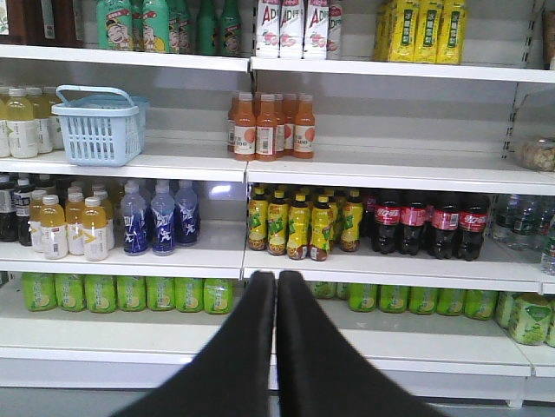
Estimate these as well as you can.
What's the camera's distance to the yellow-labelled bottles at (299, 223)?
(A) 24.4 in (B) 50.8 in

B

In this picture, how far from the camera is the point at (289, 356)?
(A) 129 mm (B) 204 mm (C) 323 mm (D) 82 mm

D

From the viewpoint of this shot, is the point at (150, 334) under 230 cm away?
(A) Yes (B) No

A

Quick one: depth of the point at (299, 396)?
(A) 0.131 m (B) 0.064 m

B

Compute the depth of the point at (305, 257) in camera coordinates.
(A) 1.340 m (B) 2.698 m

A

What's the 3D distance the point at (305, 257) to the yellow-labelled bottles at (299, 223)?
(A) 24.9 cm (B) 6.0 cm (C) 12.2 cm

C

